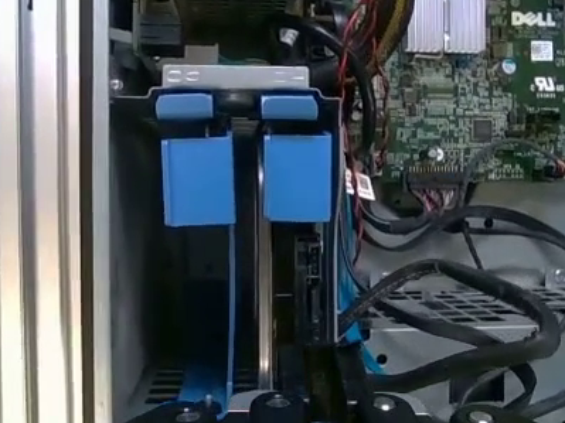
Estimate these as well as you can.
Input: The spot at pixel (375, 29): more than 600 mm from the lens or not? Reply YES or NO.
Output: NO
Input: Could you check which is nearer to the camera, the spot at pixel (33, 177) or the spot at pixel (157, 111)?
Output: the spot at pixel (157, 111)
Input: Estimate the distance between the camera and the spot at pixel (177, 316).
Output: 293 mm
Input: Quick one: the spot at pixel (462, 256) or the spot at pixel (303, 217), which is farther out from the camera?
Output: the spot at pixel (462, 256)
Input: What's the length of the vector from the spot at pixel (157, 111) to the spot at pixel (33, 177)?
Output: 177 mm
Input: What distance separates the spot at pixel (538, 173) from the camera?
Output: 318 mm
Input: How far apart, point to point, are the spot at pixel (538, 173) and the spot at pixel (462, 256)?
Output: 64 mm
